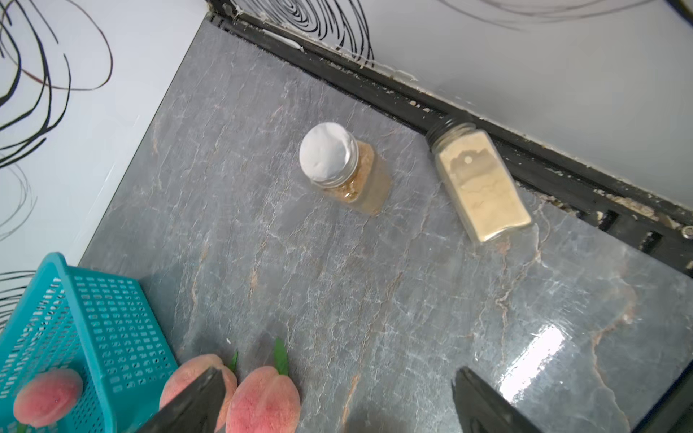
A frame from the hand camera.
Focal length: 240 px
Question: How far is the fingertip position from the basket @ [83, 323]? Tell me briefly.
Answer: Close to 35.4 cm.

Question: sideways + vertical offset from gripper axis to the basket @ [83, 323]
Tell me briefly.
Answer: Go 29.8 cm to the left and 13.8 cm down.

